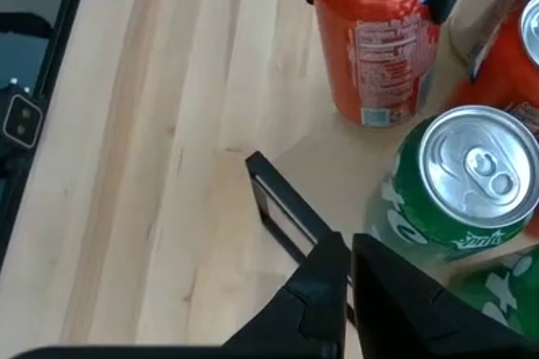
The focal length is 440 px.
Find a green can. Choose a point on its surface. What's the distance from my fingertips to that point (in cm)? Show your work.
Where the fingertips would meet: pixel (359, 255), depth ≈ 10.9 cm
Green can: pixel (455, 199), depth ≈ 18.1 cm
Ahead = object depth − fingertip depth = 18.1 − 10.9 = 7.2 cm
Right of the fingertips ≈ 4.7 cm
Down from the fingertips ≈ -1.1 cm
Distance = √(ahead² + right² + down²) = √(7.2² + 4.7² + (-1.1)²) = 8.7 cm
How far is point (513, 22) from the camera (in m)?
0.215
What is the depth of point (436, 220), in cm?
18.4
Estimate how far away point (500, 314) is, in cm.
19.6
